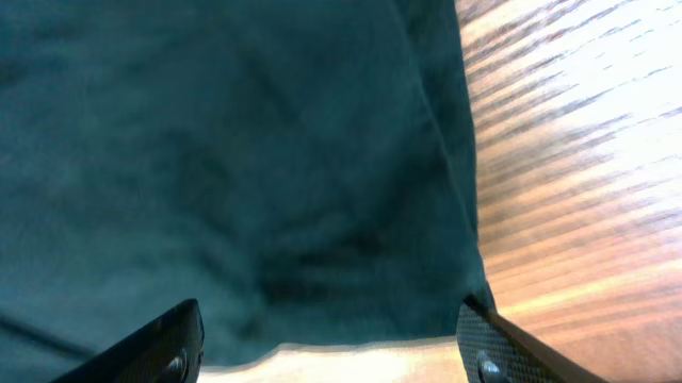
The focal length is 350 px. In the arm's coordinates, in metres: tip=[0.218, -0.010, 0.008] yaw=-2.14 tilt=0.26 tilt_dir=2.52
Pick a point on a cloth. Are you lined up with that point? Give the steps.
Cloth: pixel (238, 157)
Where the gripper would land: (338, 256)
Offset right in the image ≈ -0.027 m
Offset up in the image ≈ 0.035 m
Image right, in the arm's axes = (cos(yaw), sin(yaw)) = (cos(-2.14), sin(-2.14)) = (-0.539, -0.842)
Image up, in the arm's axes = (-sin(yaw), cos(yaw)) = (0.842, -0.539)
Move = offset right * image right + offset up * image up = -0.027 * (-0.539, -0.842) + 0.035 * (0.842, -0.539) = (0.044, 0.004) m
Target = tip + move = (0.218, -0.010) + (0.044, 0.004) = (0.262, -0.006) m
Distance to move = sqrt(0.044^2 + 0.004^2) = 0.044 m
Lined up (within 0.02 m)? 0.044 >= 0.02, so no
